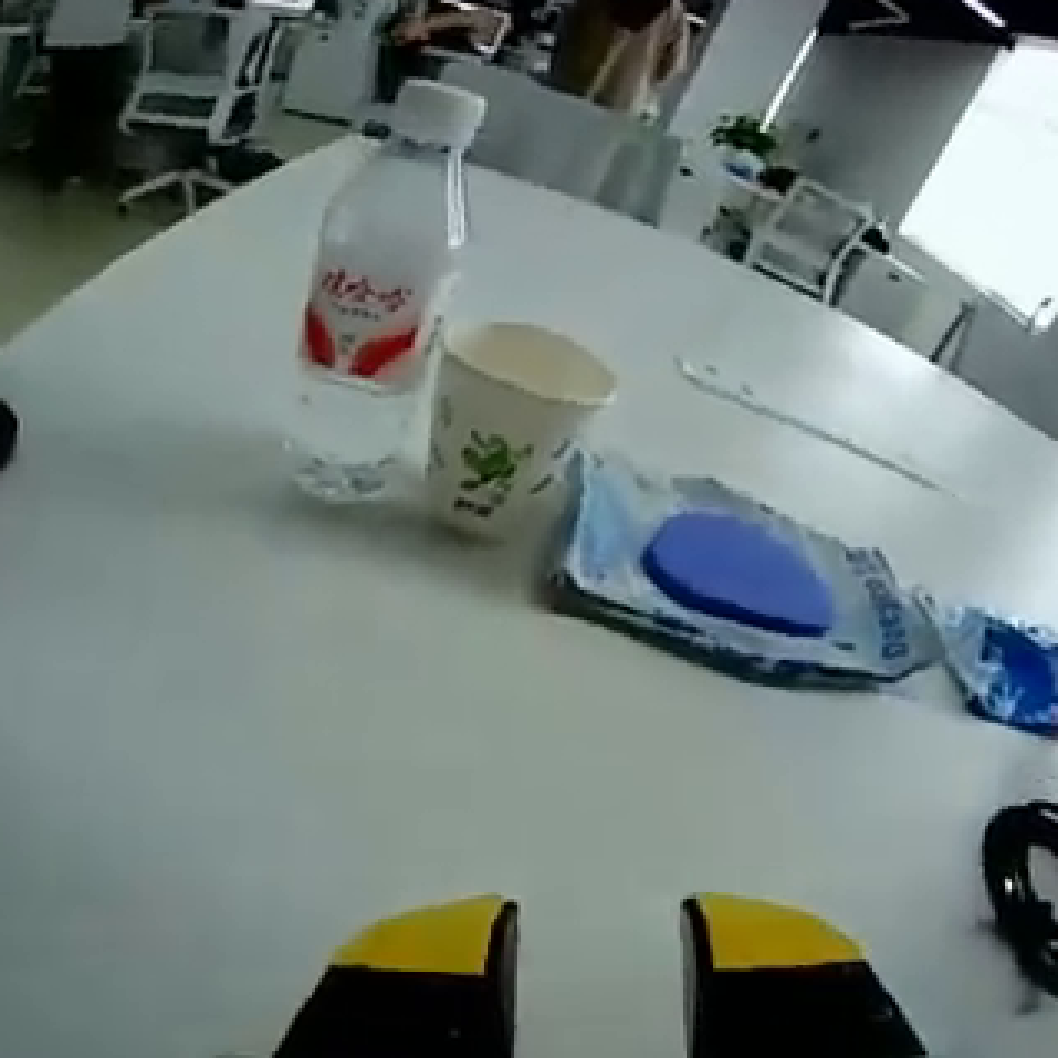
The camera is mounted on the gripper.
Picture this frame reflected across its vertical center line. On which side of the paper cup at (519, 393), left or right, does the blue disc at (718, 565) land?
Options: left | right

left

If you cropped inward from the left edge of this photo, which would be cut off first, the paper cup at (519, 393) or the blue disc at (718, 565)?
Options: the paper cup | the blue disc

the paper cup

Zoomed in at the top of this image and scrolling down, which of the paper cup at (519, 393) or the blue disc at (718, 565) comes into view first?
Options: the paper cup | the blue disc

the paper cup

